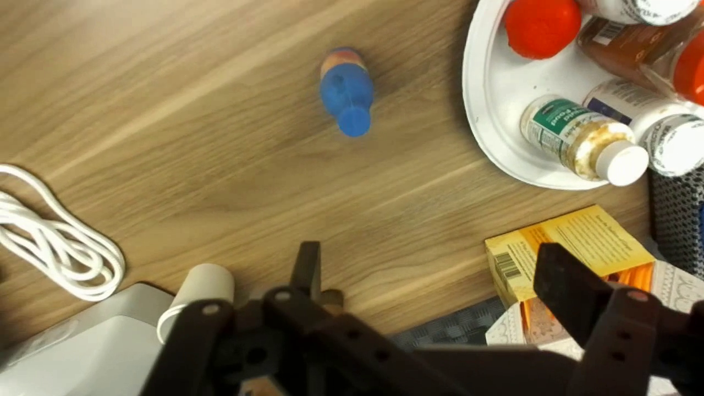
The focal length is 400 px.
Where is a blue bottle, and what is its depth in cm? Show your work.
Pixel: (348, 93)
Opposite edges: (319, 92), (373, 92)
Span in pixels = 373 - 319 = 54 px
True span ≈ 3.2 cm
Depth = focal length · true span / span in pixels = 400 · 3.2 / 54 = 23.7 cm
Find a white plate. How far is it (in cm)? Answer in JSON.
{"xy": [498, 126], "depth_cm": 31.6}
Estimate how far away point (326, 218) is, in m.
0.371
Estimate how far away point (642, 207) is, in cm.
39.2
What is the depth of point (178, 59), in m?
0.288
